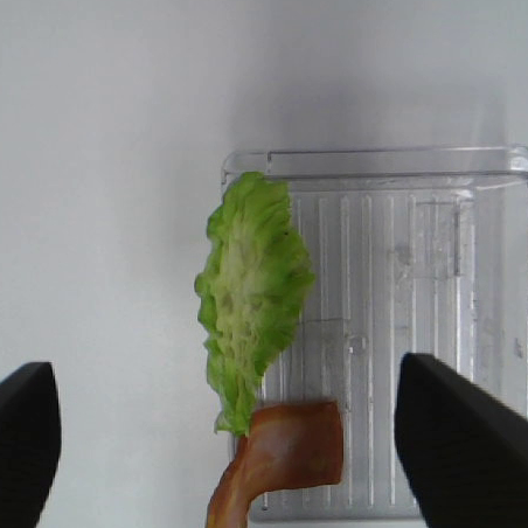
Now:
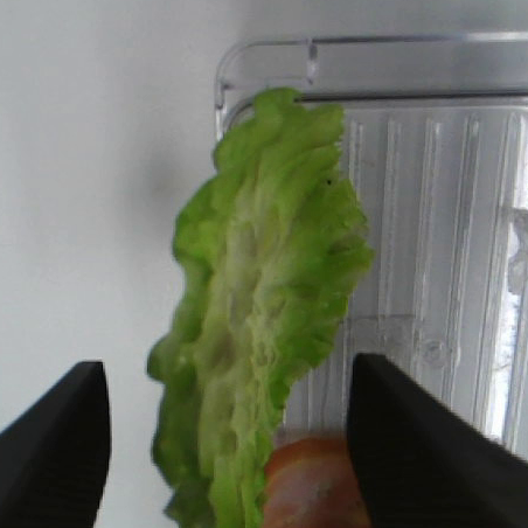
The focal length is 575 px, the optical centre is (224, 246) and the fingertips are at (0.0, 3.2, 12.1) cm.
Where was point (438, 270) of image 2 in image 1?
[355, 290]
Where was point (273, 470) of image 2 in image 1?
[256, 423]
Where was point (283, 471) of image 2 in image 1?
[263, 426]
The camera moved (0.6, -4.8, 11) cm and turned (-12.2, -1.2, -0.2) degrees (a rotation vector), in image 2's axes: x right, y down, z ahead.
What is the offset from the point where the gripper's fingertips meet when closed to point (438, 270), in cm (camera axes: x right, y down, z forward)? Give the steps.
In image 1: (355, 290)
Lens distortion: small
Corrected for the turn = (355, 290) rotated by (12.2, 1.2, 0.2) degrees = (369, 167)
Parallax in y = 167 − 270 = -103 px
Pixels from centre = 167 − 246 = -79 px
Depth = (focal length × move down − pixels from centre × move ahead) ÷ parallax = (575 × (-4.8) − (-79) × 11) ÷ (-103) = (-2760 − (-869)) ÷ (-103) = -1891 ÷ (-103) = 18.4 cm
Right of the camera = (x − centre x) × depth ÷ focal length = (438 − 224) × 18.4 ÷ 575 = 6.8 cm
Down from the camera = (y − centre y) × depth ÷ focal length = (270 − 246) × 18.4 ÷ 575 = 0.8 cm
From the fingertips = (right, down, depth) − fingertips = (6.8, 0.8, 18.4) − (0.0, 3.2, 12.1) = (6.8, -2.4, 6.3) cm
Between the fingers? no
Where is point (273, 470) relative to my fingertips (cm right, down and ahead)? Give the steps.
In image 1: (256, 423)
Lens distortion: small
Corrected for the turn = (256, 423) rotated by (12.2, 1.2, 0.2) degrees = (266, 296)
Parallax in y = 296 − 470 = -174 px
Pixels from centre = 296 − 246 = 50 px
Depth = (focal length × move down − pixels from centre × move ahead) ÷ parallax = (575 × (-4.8) − 50 × 11) ÷ (-174) = (-2760 − 550) ÷ (-174) = -3310 ÷ (-174) = 19.0 cm
Right of the camera = (x − centre x) × depth ÷ focal length = (273 − 224) × 19.0 ÷ 575 = 1.6 cm
Down from the camera = (y − centre y) × depth ÷ focal length = (470 − 246) × 19.0 ÷ 575 = 7.4 cm
From the fingertips = (right, down, depth) − fingertips = (1.6, 7.4, 19.0) − (0.0, 3.2, 12.1) = (1.6, 4.2, 6.9) cm
Between the fingers? no
